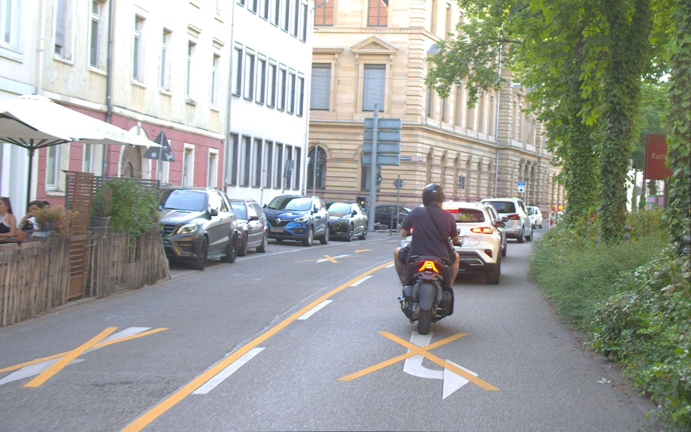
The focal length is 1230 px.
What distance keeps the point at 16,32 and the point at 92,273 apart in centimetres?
1069

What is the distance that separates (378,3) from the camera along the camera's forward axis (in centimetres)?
7165

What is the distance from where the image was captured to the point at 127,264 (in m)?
19.4

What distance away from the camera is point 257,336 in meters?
13.7

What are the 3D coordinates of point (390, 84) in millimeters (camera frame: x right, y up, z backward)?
(2757, 7307, -71476)

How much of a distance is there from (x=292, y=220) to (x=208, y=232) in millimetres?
13830

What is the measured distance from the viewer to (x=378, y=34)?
7147 centimetres

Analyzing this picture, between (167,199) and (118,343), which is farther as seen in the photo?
(167,199)

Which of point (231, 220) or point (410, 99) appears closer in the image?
point (231, 220)

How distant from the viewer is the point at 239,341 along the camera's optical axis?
13319 mm

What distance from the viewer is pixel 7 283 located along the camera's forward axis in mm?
14406

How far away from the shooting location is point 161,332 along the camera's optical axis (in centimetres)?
1405

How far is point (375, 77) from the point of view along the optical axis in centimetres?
7159

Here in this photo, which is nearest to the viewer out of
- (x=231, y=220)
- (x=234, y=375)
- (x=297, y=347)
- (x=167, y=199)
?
(x=234, y=375)

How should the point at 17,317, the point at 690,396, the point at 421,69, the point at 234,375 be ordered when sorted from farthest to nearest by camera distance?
the point at 421,69 > the point at 17,317 > the point at 234,375 > the point at 690,396

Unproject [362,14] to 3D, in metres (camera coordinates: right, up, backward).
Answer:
(1.15, 11.39, -71.78)

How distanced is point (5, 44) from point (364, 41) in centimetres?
4692

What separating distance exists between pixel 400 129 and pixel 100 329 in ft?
144

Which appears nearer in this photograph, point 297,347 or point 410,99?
point 297,347

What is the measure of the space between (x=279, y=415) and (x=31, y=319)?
7.29 meters

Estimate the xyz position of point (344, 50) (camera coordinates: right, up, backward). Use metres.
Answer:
(0.09, 9.29, -71.67)

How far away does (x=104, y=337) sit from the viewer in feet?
44.2

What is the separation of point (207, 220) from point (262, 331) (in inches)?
440
